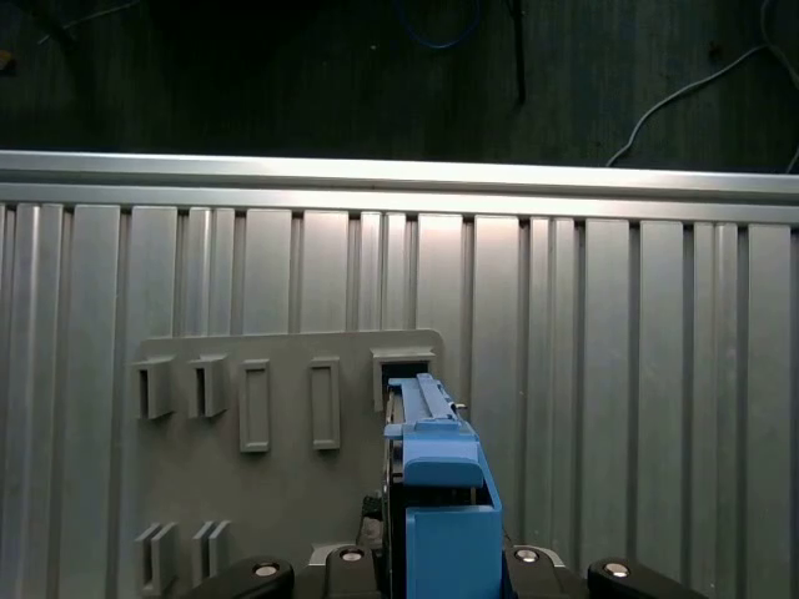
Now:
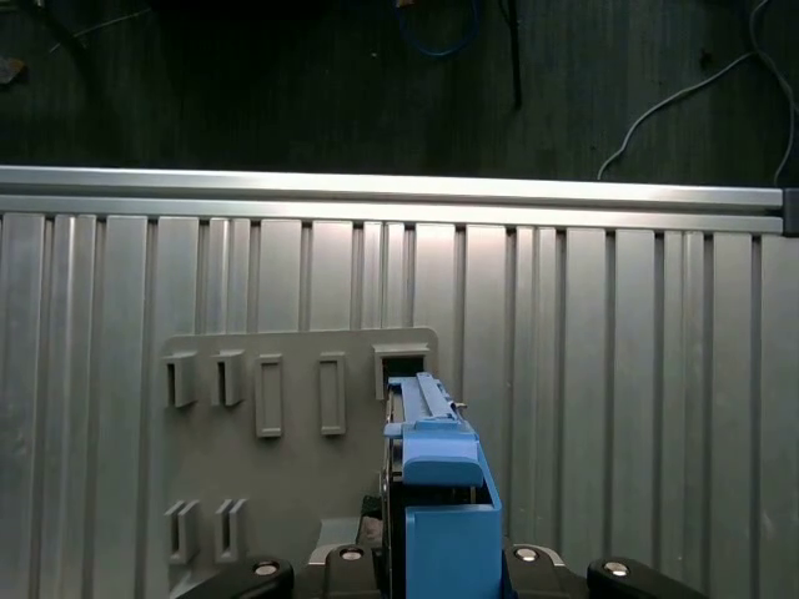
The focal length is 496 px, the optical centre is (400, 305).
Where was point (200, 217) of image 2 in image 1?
[178, 207]
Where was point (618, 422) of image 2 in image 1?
[643, 434]
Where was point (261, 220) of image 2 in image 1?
[247, 210]
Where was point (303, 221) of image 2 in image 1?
[294, 211]
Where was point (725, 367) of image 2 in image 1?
[762, 373]
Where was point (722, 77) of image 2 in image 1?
[731, 71]
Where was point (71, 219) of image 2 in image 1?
[35, 208]
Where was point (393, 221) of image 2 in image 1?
[394, 211]
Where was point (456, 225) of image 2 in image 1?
[463, 215]
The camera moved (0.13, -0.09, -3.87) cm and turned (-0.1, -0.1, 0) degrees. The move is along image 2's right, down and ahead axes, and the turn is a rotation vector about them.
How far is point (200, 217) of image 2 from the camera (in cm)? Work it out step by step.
Match in image 1: (178, 207)
Lens distortion: small
Corrected for the turn = (178, 207) rotated by (0.1, 0.1, 0) degrees = (179, 206)
Shift in x = 179 - 200 = -21 px
Pixels from centre = 179 - 400 = -221 px
Depth = (focal length · move right - pixels from centre · move ahead) / shift = (496 · 0.13 - (-221) · (-3.87)) / (-21) = (64.48 - 855.27) / (-21) = -790.79 / (-21) = 37.7 cm
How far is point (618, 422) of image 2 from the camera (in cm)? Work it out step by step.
Match in image 1: (643, 434)
Lens distortion: small
Corrected for the turn = (643, 434) rotated by (0.1, 0.1, 0) degrees = (644, 433)
Shift in x = 644 - 618 = 26 px
Pixels from centre = 644 - 400 = 244 px
Depth = (focal length · move right - pixels from centre · move ahead) / shift = (496 · 0.13 - 244 · (-3.87)) / 26 = (64.48 - (-944.28)) / 26 = 1008.76 / 26 = 38.8 cm
